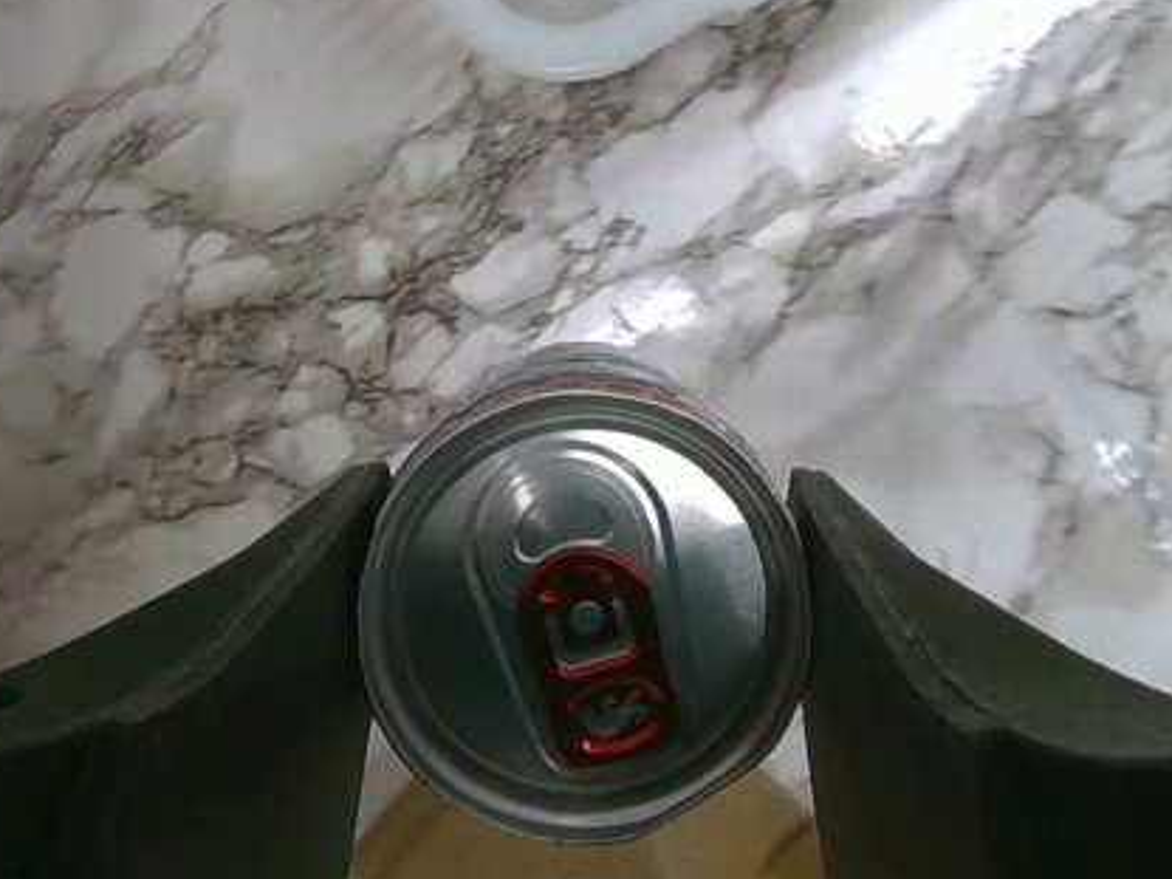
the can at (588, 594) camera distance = 12.4 centimetres.
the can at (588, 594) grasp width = 5.2 centimetres.
